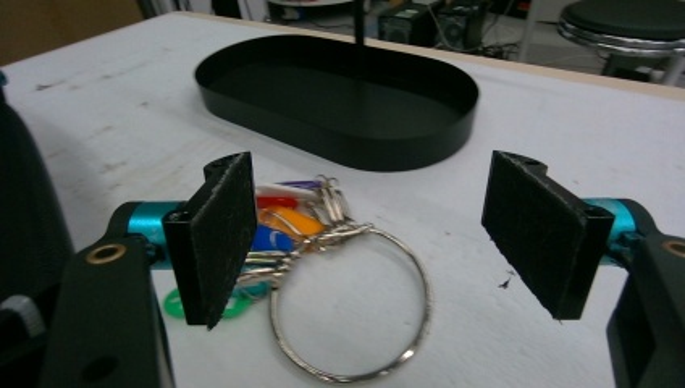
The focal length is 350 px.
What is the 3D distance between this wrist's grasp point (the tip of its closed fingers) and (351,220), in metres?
0.106

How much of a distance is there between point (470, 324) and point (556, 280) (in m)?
0.106

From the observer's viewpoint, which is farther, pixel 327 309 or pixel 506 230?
pixel 327 309

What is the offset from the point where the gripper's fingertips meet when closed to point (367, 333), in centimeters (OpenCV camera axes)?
(0.4, 6.2, 6.0)

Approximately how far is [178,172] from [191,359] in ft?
0.532

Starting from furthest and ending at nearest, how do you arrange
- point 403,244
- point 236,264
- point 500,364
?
point 403,244 → point 500,364 → point 236,264

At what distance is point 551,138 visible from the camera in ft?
0.939

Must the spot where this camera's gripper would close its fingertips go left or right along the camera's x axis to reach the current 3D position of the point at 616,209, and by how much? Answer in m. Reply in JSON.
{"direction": "right", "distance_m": 0.054}

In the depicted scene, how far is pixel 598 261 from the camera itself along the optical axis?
7.2 centimetres

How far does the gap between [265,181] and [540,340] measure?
0.198 meters

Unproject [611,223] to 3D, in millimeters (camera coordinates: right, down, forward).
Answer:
(54, 6, 70)

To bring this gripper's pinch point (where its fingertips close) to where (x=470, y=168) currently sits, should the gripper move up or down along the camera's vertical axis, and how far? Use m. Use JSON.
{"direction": "up", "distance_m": 0.025}

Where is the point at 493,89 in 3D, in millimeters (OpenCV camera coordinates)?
(153, -105, 355)

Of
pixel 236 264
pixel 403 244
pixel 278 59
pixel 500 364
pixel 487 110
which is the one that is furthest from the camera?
pixel 278 59

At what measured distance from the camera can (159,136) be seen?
0.328 metres

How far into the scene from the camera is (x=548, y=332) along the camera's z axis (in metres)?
0.167

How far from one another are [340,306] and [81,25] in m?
1.989

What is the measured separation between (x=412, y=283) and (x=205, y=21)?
61.9cm

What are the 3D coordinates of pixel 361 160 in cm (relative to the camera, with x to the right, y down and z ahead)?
(1.4, -2.4, 26.3)

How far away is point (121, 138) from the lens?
33.1 centimetres

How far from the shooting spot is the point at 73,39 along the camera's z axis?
5.110ft

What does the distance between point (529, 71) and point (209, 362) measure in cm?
42.5

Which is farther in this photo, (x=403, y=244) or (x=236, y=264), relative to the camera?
(x=403, y=244)

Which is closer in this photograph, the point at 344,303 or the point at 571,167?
the point at 344,303

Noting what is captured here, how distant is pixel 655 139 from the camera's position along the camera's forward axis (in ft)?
0.907

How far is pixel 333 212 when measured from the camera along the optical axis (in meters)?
0.220

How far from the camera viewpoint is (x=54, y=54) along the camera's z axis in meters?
0.535
